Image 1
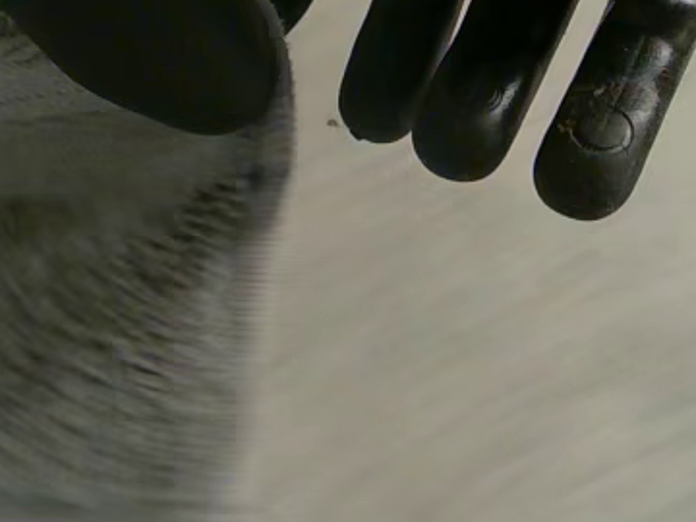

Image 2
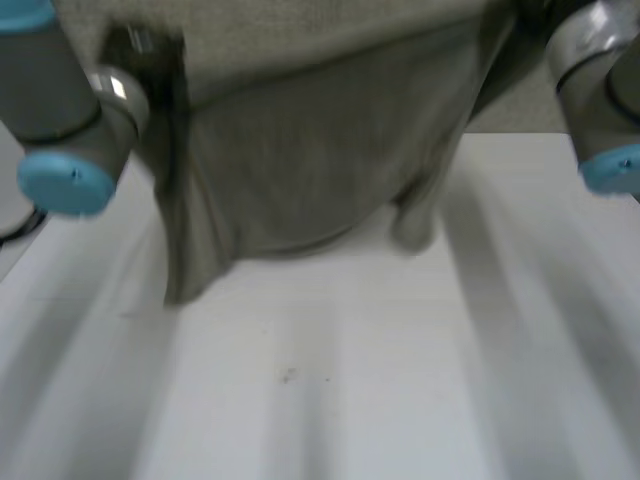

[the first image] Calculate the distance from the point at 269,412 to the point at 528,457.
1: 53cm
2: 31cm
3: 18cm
3

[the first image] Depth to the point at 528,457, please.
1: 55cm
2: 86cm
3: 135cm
1

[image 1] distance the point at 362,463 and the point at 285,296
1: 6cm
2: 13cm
2

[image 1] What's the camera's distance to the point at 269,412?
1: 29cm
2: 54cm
2

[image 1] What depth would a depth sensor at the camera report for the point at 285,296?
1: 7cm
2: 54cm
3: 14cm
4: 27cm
2

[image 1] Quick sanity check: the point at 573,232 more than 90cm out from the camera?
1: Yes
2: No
2

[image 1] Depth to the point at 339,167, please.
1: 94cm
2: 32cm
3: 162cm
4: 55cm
4

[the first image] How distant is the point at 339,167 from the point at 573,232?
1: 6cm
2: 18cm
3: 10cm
2

